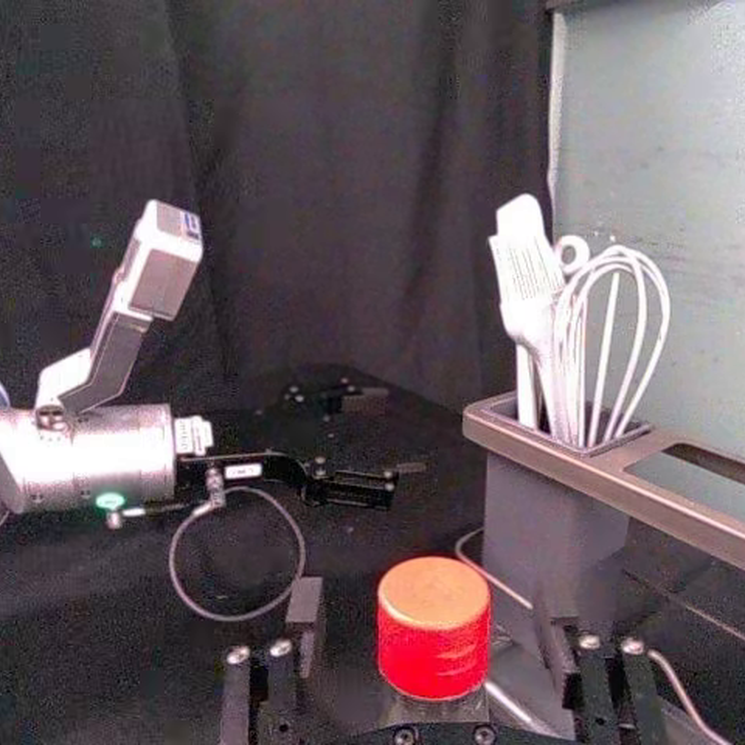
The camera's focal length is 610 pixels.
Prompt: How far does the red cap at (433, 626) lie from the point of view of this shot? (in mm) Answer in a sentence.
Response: The red cap at (433, 626) has a depth from the camera of 147 mm.

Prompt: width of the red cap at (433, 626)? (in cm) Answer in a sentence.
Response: Measured across, the red cap at (433, 626) comes to 2.9 cm.

